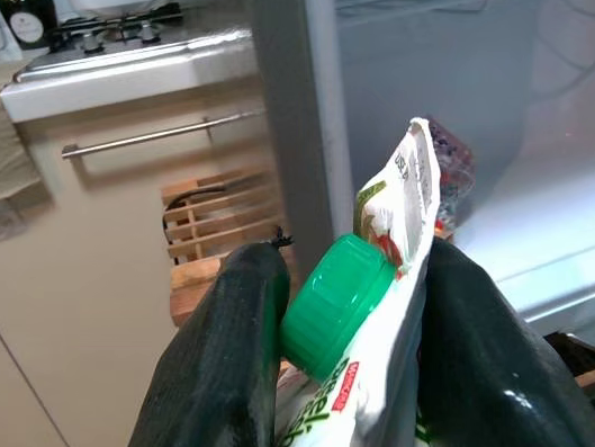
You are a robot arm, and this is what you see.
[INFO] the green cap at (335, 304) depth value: 3 in
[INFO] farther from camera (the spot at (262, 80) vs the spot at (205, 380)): the spot at (262, 80)
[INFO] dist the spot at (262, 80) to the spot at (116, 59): 19 in
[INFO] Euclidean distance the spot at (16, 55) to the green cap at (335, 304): 40 in
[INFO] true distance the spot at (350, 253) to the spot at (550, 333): 12 in
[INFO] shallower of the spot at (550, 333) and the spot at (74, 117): the spot at (550, 333)
